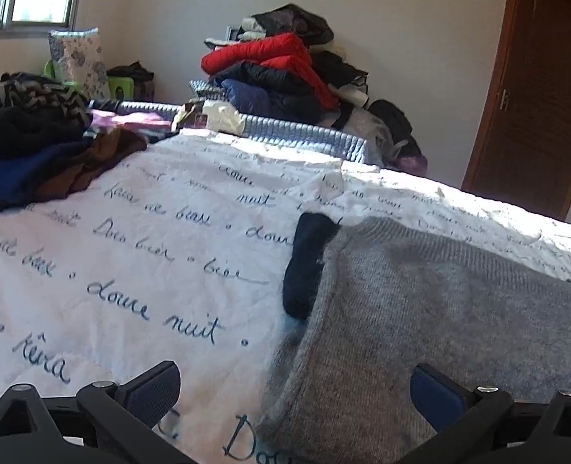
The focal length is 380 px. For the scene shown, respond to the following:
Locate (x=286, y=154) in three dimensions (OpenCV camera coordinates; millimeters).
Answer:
(1, -133, 639)

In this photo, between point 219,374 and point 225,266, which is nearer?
point 219,374

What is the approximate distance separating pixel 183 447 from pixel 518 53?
274.2 cm

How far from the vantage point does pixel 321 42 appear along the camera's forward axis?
1.854 m

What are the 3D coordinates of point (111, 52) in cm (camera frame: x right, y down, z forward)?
(-128.3, -137.1, 234.7)

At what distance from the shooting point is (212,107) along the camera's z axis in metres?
0.922

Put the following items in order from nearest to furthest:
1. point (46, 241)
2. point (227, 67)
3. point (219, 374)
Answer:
point (219, 374)
point (46, 241)
point (227, 67)

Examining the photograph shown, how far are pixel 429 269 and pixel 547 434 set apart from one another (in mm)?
204

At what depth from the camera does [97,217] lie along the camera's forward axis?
0.988 feet

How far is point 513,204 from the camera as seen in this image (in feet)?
7.652

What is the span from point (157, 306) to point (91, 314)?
0.041 meters

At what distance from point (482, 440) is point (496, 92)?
261.5 cm

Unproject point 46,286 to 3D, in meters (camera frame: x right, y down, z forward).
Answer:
(-0.155, 0.031, 0.205)

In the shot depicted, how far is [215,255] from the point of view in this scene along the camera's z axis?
28.1 centimetres

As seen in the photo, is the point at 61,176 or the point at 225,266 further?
the point at 61,176

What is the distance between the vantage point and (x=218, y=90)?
1670 mm

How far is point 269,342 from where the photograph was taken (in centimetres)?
20.1

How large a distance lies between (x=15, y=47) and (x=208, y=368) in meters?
2.275

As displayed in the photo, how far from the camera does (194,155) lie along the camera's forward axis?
1.718ft

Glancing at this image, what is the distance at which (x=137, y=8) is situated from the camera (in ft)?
7.579

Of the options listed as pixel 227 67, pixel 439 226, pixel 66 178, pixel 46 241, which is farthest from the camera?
pixel 227 67

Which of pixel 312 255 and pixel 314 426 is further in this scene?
pixel 312 255

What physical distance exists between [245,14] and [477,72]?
1588mm
